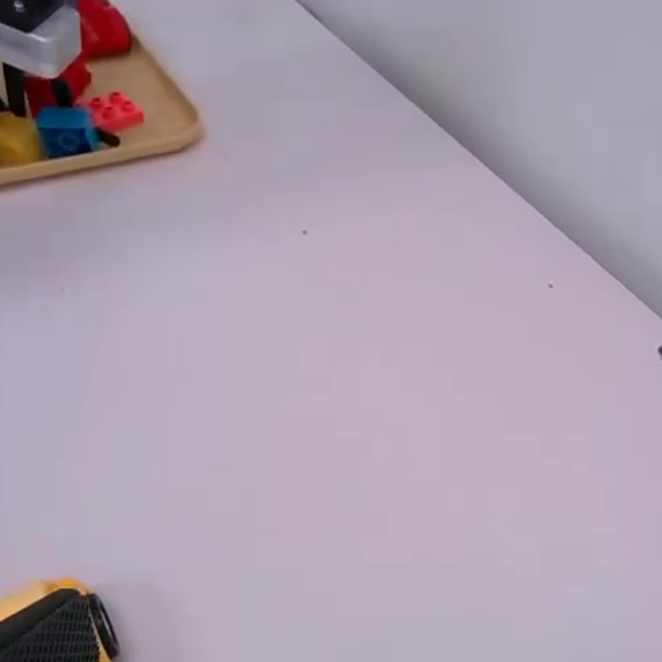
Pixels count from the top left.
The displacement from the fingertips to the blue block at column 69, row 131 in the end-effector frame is 8.6 inches to the left, 1.8 inches up and 15.1 inches forward.
